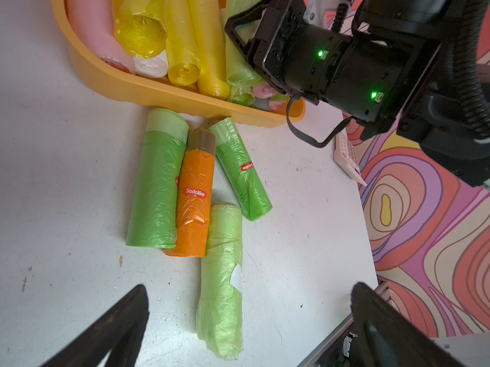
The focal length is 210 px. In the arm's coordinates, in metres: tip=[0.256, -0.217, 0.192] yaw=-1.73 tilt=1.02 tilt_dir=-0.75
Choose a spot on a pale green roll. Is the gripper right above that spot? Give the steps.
Pale green roll: at (219, 315)
Spot straight below the gripper: (136, 271)
Offset right in the image ≈ 0.076 m
Offset up in the image ≈ -0.044 m
Image right, in the arm's axes = (cos(yaw), sin(yaw)) = (cos(-1.73), sin(-1.73)) = (-0.159, -0.987)
Image up, in the arm's axes = (-sin(yaw), cos(yaw)) = (0.987, -0.159)
Move = offset right × image right + offset up × image up = 0.076 × (-0.159, -0.987) + (-0.044) × (0.987, -0.159) = (-0.056, -0.068) m
Target = tip + move = (0.256, -0.217) + (-0.056, -0.068) = (0.200, -0.285) m
Length of the move = √((-0.056)² + (-0.068)²) = 0.088 m
Lined up (within 0.02 m)? 0.088 ≥ 0.02, so no
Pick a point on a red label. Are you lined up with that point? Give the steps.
Red label: at (190, 191)
Spot straight below the gripper: (136, 271)
Offset right in the image ≈ 0.035 m
Offset up in the image ≈ 0.081 m
Image right, in the arm's axes = (cos(yaw), sin(yaw)) = (cos(-1.73), sin(-1.73)) = (-0.159, -0.987)
Image up, in the arm's axes = (-sin(yaw), cos(yaw)) = (0.987, -0.159)
Move = offset right × image right + offset up × image up = 0.035 × (-0.159, -0.987) + 0.081 × (0.987, -0.159) = (0.074, -0.047) m
Target = tip + move = (0.256, -0.217) + (0.074, -0.047) = (0.330, -0.264) m
Length of the move = √(0.074² + (-0.047)²) = 0.088 m
Lined up (within 0.02 m)? 0.088 ≥ 0.02, so no
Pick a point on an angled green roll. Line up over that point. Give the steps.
Angled green roll: at (233, 157)
Spot straight below the gripper: (136, 271)
Offset right in the image ≈ 0.097 m
Offset up in the image ≈ 0.140 m
Image right, in the arm's axes = (cos(yaw), sin(yaw)) = (cos(-1.73), sin(-1.73)) = (-0.159, -0.987)
Image up, in the arm's axes = (-sin(yaw), cos(yaw)) = (0.987, -0.159)
Move = offset right × image right + offset up × image up = 0.097 × (-0.159, -0.987) + 0.140 × (0.987, -0.159) = (0.123, -0.118) m
Target = tip + move = (0.256, -0.217) + (0.123, -0.118) = (0.379, -0.335) m
Length of the move = √(0.123² + (-0.118)²) = 0.170 m
Lined up already (within 0.02 m)? 0.170 ≥ 0.02, so no
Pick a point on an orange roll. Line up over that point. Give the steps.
Orange roll: at (196, 175)
Spot straight below the gripper: (136, 271)
Offset right in the image ≈ 0.039 m
Offset up in the image ≈ 0.099 m
Image right, in the arm's axes = (cos(yaw), sin(yaw)) = (cos(-1.73), sin(-1.73)) = (-0.159, -0.987)
Image up, in the arm's axes = (-sin(yaw), cos(yaw)) = (0.987, -0.159)
Move = offset right × image right + offset up × image up = 0.039 × (-0.159, -0.987) + 0.099 × (0.987, -0.159) = (0.092, -0.054) m
Target = tip + move = (0.256, -0.217) + (0.092, -0.054) = (0.348, -0.271) m
Length of the move = √(0.092² + (-0.054)²) = 0.107 m
Lined up already (within 0.02 m)? 0.107 ≥ 0.02, so no
